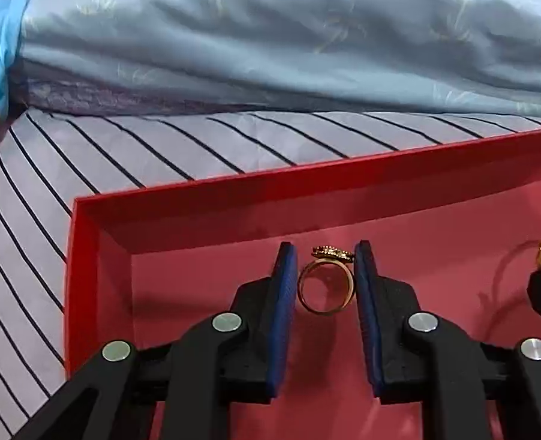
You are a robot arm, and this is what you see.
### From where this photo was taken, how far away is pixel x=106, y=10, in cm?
Close to 21.6 cm.

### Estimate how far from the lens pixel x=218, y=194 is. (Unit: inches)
About 5.2 in.

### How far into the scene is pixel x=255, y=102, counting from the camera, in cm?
27.5 cm from the camera.

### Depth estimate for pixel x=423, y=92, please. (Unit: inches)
Its depth is about 10.1 in.

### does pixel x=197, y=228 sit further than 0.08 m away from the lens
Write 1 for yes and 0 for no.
1

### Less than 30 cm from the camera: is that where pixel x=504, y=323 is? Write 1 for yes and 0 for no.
1

